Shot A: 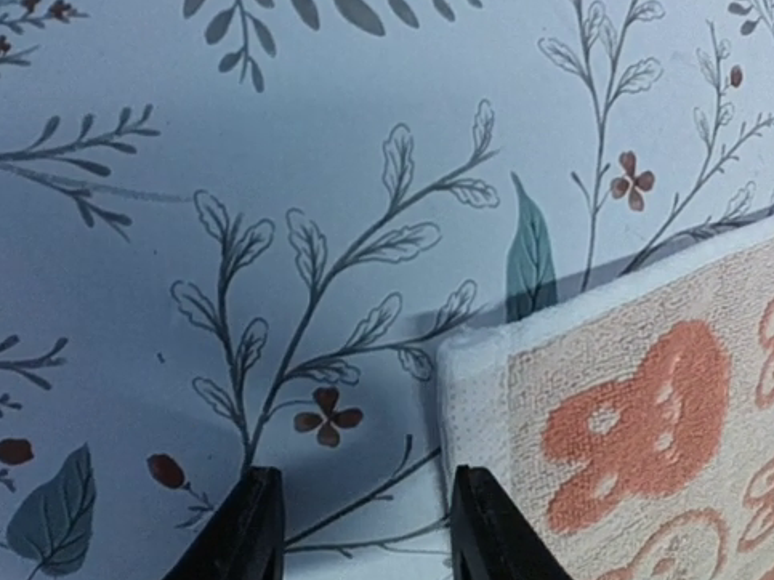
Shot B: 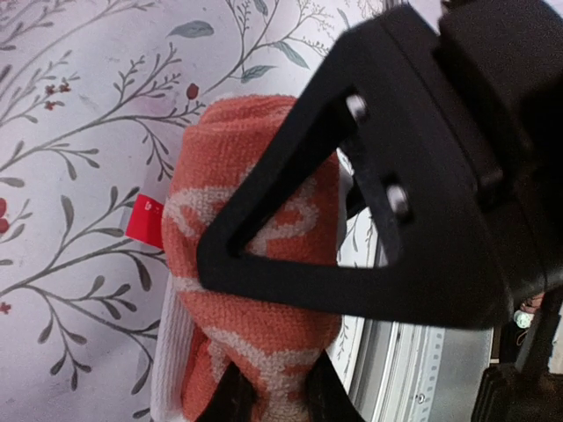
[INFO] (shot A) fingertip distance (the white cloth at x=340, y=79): 8 cm.
